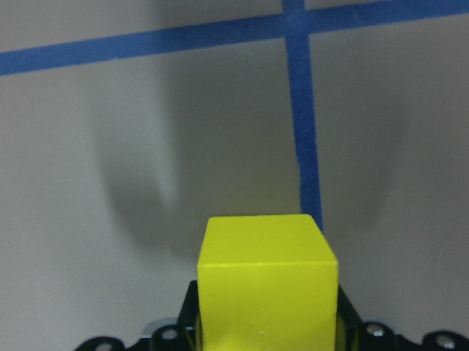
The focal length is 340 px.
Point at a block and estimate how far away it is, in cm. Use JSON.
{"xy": [267, 267], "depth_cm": 12.6}
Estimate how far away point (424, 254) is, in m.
0.17
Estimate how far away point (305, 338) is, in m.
0.13
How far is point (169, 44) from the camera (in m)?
0.15
